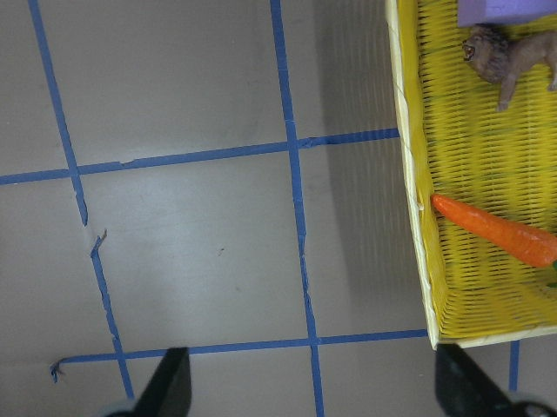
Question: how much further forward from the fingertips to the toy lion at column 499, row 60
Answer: Approximately 21.7 cm.

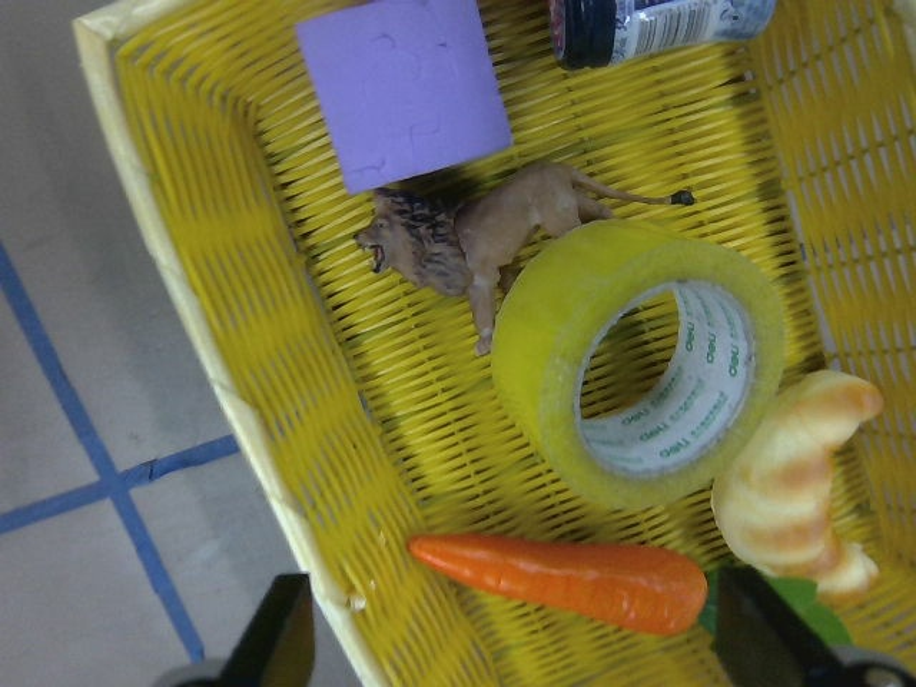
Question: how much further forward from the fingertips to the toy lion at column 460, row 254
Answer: Approximately 12.0 cm.

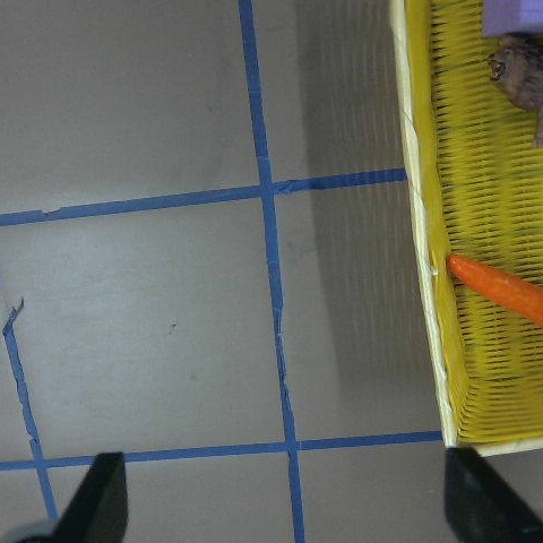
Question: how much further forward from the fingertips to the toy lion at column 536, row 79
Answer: Approximately 21.6 cm.

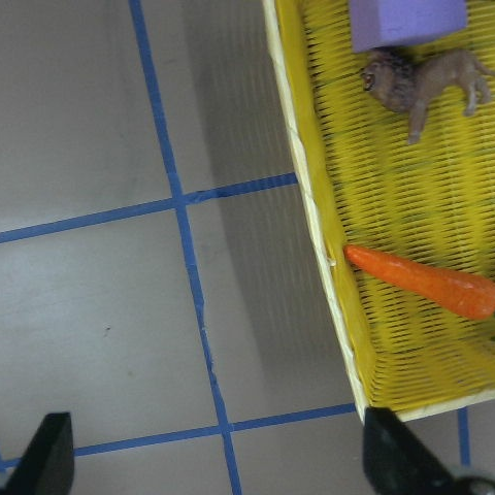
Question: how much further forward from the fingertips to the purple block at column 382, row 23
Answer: Approximately 19.8 cm.

